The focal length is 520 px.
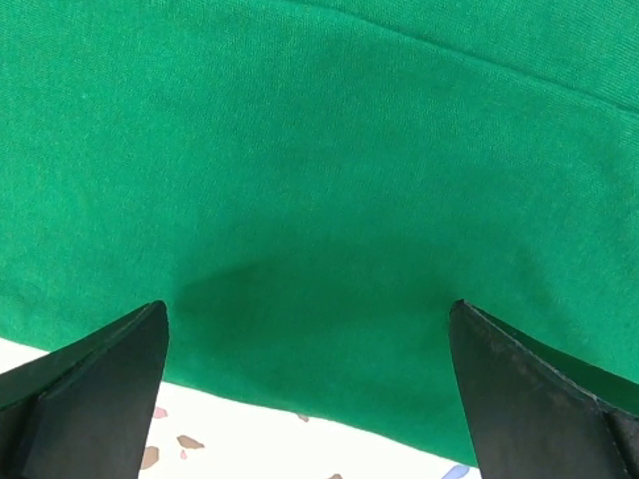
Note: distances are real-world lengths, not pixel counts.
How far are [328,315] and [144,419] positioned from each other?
6.1 cm

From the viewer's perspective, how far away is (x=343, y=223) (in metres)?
0.15

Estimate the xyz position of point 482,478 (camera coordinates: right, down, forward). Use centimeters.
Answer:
(3.8, 5.6, 12.0)

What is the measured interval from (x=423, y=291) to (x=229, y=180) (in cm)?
6.5

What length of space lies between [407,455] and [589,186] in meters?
0.11

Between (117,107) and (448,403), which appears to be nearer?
(117,107)

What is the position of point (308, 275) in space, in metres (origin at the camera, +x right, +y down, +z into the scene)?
(-0.003, 0.011, 0.155)

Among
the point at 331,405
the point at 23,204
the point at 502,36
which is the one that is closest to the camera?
the point at 502,36

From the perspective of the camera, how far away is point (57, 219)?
15.3cm

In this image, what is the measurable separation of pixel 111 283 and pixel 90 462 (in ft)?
0.24

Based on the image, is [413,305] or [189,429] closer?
[413,305]

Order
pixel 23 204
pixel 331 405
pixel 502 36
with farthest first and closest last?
1. pixel 331 405
2. pixel 23 204
3. pixel 502 36

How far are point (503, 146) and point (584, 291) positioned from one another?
51 mm

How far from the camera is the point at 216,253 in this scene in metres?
0.15

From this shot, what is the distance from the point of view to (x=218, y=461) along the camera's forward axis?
186 millimetres

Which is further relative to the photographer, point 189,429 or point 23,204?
point 189,429

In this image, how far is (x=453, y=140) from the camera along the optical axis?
138mm

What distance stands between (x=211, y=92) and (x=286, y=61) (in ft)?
0.07

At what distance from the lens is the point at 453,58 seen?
0.13 metres

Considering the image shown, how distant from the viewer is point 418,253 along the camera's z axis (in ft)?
0.49

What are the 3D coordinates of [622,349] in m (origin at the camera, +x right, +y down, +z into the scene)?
(0.092, 0.034, 0.157)

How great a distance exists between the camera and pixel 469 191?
0.14 m

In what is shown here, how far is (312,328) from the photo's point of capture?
0.16 meters
